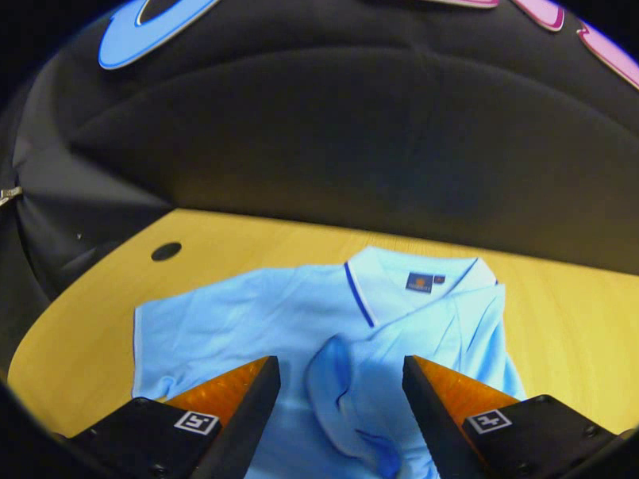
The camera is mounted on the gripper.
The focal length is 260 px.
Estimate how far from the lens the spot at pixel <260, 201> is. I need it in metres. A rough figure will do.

The camera is 0.36 metres from the spot at pixel <260, 201>.

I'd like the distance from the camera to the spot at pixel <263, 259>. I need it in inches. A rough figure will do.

Approximately 12 inches.

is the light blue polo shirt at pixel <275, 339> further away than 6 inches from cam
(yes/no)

yes

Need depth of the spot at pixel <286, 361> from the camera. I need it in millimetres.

188 millimetres, roughly.

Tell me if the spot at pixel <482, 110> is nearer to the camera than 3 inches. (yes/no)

no

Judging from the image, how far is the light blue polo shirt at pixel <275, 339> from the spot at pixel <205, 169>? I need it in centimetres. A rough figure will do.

I get 28 centimetres.

